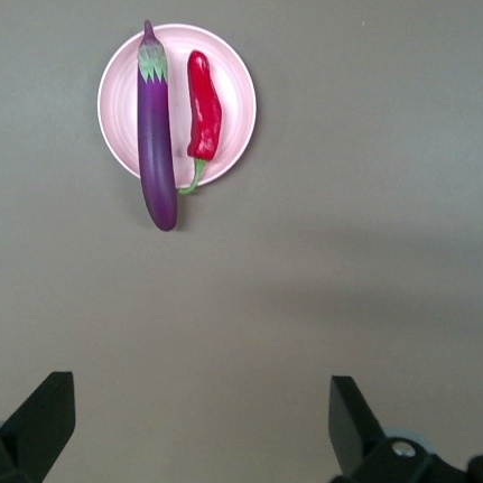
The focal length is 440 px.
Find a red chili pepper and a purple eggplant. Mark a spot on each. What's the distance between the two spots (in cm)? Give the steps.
Red chili pepper: pixel (202, 92), depth ≈ 53.0 cm
Purple eggplant: pixel (152, 91), depth ≈ 50.7 cm
Gap in the image plane ≈ 5.7 cm
Depth gap = 53.0 - 50.7 = 2.3 cm
Distance = sqrt(gap in the image plane^2 + depth gap^2) = sqrt(5.7^2 + 2.3^2) = 6.1 cm
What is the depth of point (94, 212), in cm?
58.8
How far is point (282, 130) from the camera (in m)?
0.567
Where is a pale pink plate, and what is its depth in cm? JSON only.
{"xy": [179, 40], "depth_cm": 54.0}
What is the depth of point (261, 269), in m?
0.593
